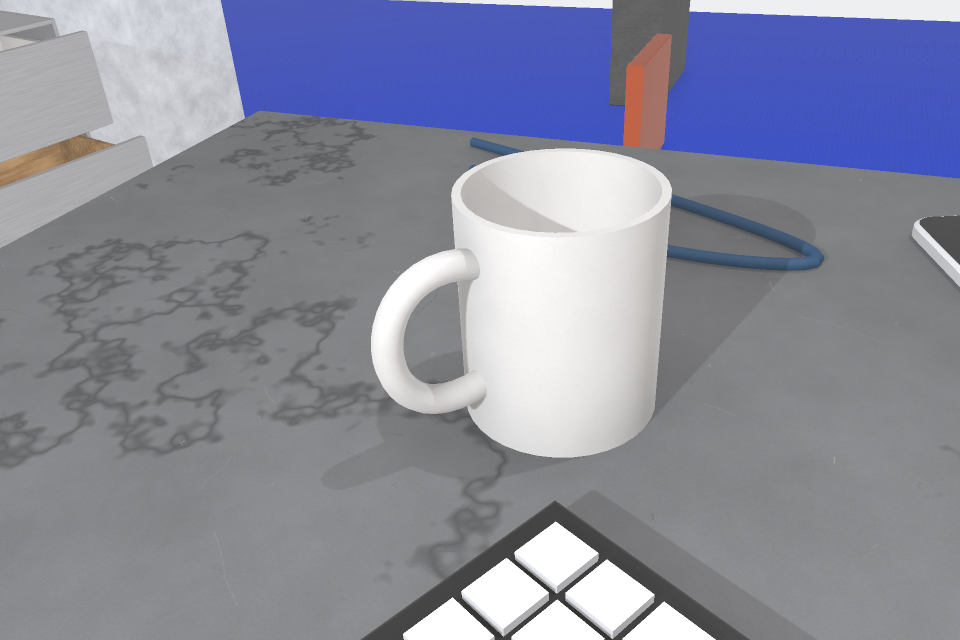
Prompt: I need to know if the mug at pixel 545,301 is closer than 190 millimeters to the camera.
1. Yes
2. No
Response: 2. No

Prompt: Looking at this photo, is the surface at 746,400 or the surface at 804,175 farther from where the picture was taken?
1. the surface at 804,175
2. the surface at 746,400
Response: 1. the surface at 804,175

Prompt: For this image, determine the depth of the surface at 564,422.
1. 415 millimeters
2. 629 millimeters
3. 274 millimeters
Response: 3. 274 millimeters

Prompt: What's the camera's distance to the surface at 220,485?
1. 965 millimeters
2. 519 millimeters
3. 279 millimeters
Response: 3. 279 millimeters

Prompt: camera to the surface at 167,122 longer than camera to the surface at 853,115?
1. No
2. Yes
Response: 1. No

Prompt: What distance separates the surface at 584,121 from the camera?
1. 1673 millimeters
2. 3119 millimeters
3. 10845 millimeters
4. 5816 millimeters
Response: 2. 3119 millimeters

